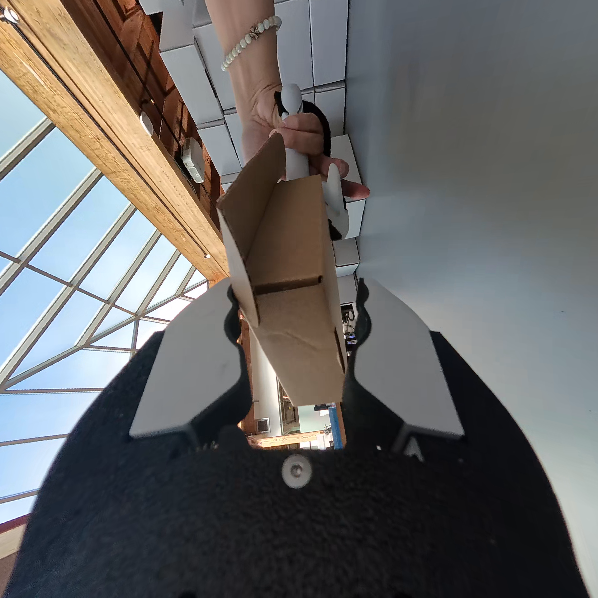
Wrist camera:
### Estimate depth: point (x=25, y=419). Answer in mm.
3714

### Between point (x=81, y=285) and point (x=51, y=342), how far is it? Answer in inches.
41.8

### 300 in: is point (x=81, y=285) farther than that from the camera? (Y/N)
N.

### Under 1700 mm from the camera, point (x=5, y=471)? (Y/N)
N.

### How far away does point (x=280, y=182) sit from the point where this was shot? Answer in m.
0.186

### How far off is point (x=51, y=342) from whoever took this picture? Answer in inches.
169.9

